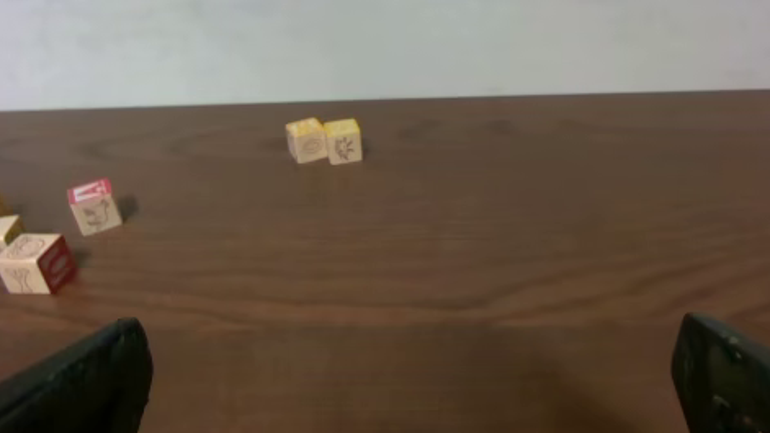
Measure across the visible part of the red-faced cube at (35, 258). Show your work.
Physical span ≈ 3.9 cm
Endpoints: (35, 234), (35, 293)
Apparent span = 293 − 234 = 59 px
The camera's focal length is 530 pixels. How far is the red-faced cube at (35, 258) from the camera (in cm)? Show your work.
Distance from the camera = focal length × physical span / apparent span = 530 × 3.9 / 59 = 35.0 cm
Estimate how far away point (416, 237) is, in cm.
39.5
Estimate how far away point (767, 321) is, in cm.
31.4
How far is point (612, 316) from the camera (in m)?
0.322
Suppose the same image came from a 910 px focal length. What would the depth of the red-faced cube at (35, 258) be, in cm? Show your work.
Distance from the camera = focal length × physical span / apparent span = 910 × 3.9 / 59 = 60.2 cm
